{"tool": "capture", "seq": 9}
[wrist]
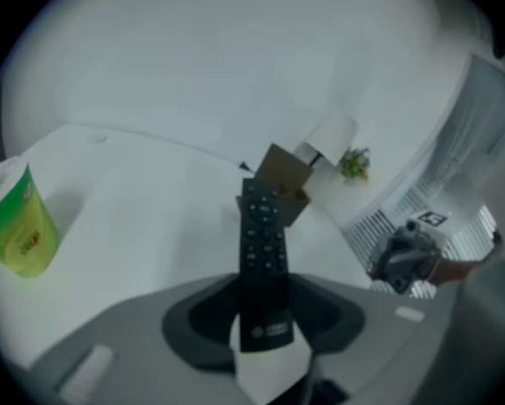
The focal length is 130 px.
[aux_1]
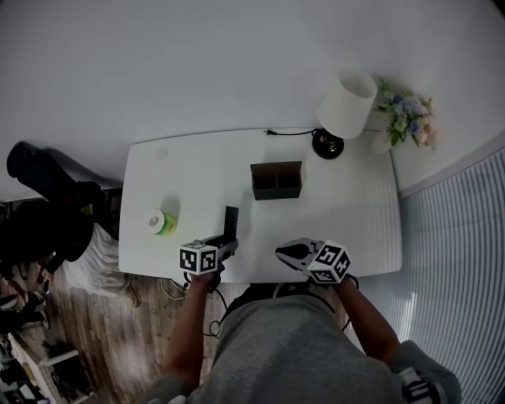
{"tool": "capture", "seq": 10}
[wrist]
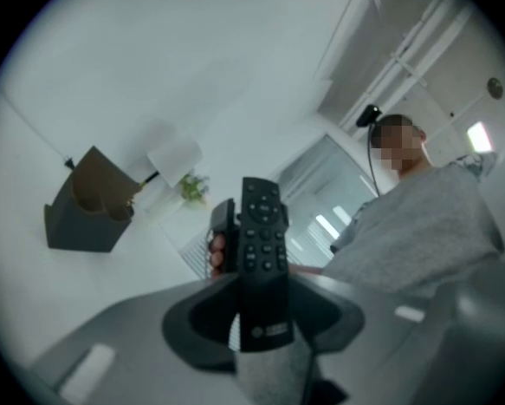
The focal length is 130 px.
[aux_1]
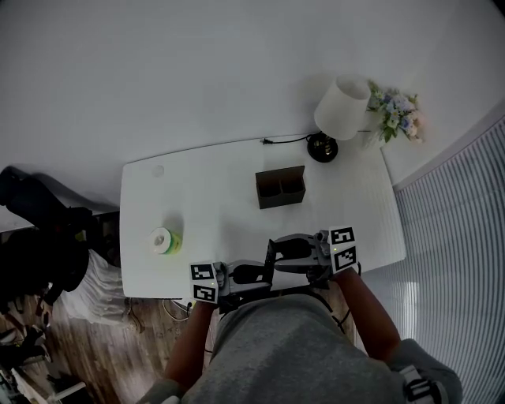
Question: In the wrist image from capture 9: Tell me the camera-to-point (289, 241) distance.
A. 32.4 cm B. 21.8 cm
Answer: A

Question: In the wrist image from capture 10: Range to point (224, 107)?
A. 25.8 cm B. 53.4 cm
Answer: B

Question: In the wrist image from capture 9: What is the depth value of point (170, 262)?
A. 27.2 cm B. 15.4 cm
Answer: B

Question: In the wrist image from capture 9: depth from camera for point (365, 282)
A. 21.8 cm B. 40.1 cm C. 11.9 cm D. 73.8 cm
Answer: B

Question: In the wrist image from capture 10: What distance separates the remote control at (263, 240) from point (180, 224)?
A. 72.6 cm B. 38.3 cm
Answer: A

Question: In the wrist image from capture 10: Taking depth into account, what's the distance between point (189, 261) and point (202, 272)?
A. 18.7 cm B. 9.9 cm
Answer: B

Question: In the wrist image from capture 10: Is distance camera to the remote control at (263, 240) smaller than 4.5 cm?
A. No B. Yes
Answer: A

